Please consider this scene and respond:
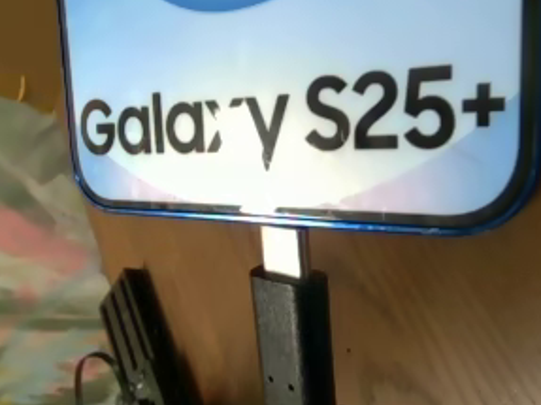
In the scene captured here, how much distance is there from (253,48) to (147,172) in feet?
0.089

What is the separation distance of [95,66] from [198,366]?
1.424 ft

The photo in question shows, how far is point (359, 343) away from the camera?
382mm

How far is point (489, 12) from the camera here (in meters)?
0.064

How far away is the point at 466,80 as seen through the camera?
2.56 inches

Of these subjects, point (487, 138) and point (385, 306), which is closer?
point (487, 138)

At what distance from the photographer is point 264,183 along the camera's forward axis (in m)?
0.081

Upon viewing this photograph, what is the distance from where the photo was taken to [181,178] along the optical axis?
91 millimetres

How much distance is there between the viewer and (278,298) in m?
0.088

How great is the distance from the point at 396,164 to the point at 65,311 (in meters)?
1.211

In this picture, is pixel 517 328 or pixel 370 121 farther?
pixel 517 328

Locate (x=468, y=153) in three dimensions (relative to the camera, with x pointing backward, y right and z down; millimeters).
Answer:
(-66, 21, -5)

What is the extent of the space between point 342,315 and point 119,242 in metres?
0.323

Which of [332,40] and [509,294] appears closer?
[332,40]

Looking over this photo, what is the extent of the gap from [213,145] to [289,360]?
32mm

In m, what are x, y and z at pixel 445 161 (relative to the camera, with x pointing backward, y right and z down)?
(-0.067, 0.019, -0.004)

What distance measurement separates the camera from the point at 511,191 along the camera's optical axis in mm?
64

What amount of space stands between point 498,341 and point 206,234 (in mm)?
281

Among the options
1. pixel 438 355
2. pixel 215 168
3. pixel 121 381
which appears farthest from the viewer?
pixel 121 381

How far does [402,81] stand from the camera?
69 mm

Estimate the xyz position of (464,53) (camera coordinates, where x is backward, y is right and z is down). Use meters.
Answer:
(-0.065, 0.021, -0.016)

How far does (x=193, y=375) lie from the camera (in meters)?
0.508

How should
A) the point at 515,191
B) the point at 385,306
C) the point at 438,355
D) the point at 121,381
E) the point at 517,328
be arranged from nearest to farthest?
1. the point at 515,191
2. the point at 517,328
3. the point at 438,355
4. the point at 385,306
5. the point at 121,381
